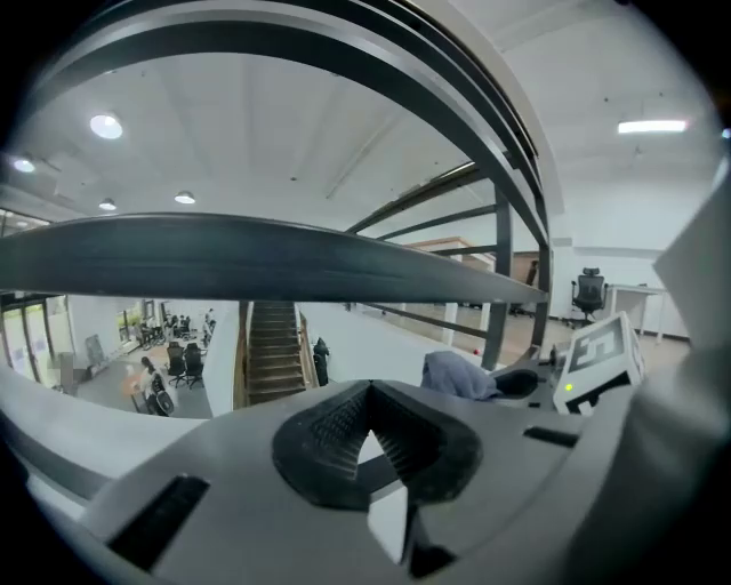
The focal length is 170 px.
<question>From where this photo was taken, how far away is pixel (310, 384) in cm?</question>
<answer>about 338 cm</answer>
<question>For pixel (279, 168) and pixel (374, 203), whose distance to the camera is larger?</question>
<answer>pixel (374, 203)</answer>
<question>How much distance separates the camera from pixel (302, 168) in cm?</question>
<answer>about 424 cm</answer>
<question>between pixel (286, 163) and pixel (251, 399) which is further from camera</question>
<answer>pixel (286, 163)</answer>
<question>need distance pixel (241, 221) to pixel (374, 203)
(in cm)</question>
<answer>about 684 cm</answer>
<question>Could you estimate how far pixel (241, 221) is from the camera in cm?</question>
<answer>about 14 cm</answer>
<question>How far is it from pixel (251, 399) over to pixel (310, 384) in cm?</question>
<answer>about 124 cm</answer>
